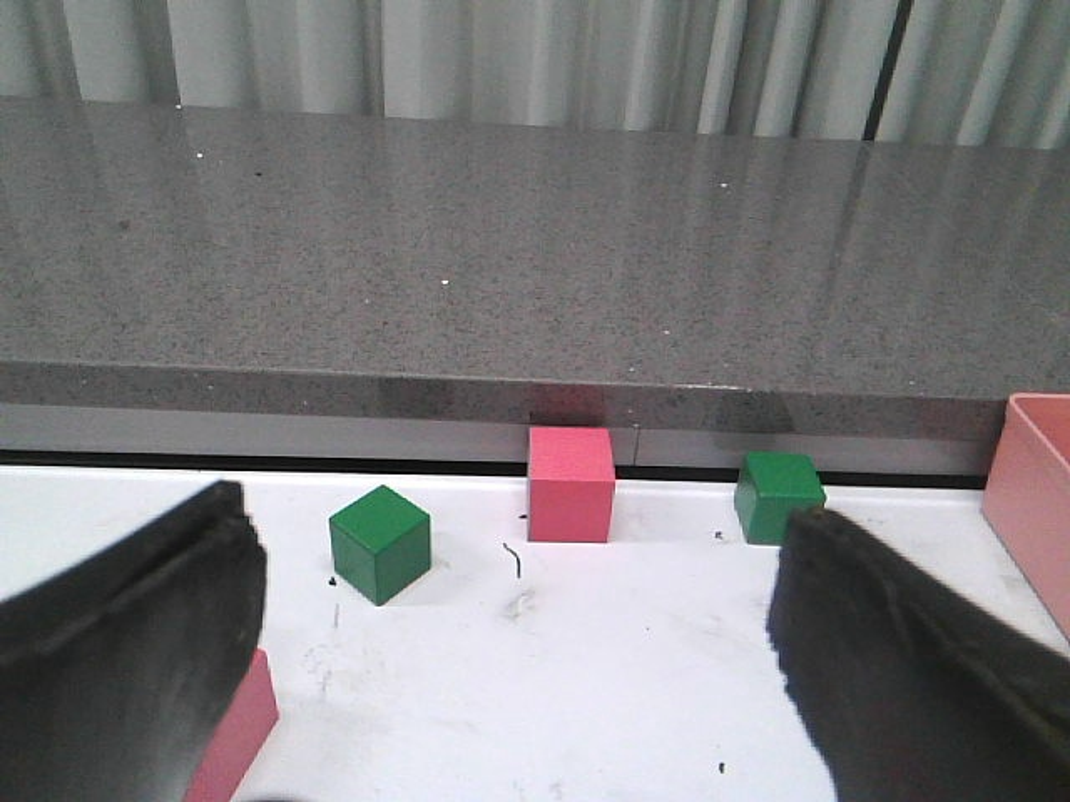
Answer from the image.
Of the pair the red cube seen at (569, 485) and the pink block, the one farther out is the red cube.
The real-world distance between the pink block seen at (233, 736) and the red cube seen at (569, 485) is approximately 252 millimetres.
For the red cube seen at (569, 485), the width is 59 millimetres.
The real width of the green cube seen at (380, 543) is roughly 74 millimetres.
